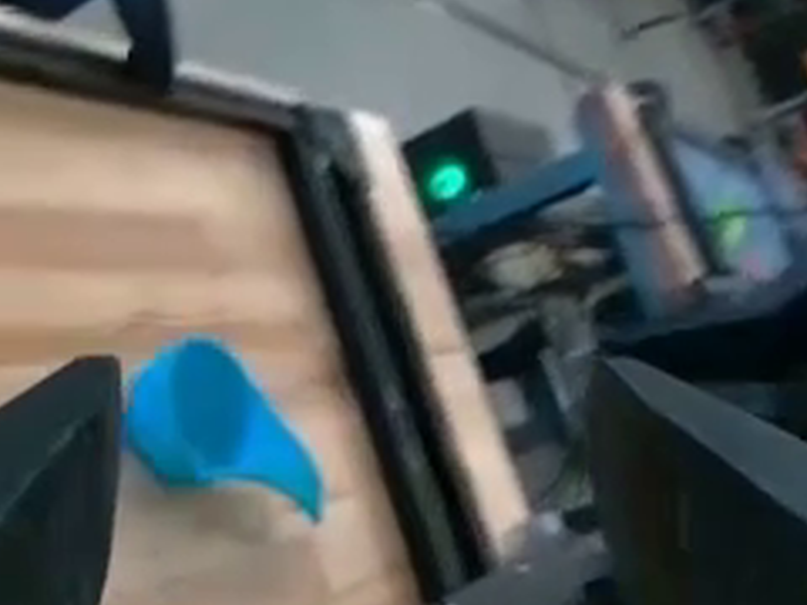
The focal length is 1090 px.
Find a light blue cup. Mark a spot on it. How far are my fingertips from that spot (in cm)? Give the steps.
Where the fingertips would meet: pixel (370, 411), depth ≈ 11.0 cm
Light blue cup: pixel (213, 435), depth ≈ 50.9 cm
Forward = object depth - fingertip depth = 50.9 - 11.0 = 39.9 cm
Right of the fingertips ≈ -3.6 cm
Down from the fingertips ≈ 8.1 cm
Total distance = sqrt(forward^2 + right^2 + down^2) = sqrt(39.9^2 + (-3.6)^2 + 8.1^2) = 40.9 cm
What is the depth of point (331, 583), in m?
0.576
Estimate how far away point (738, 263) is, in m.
1.746
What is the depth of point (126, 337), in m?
0.525
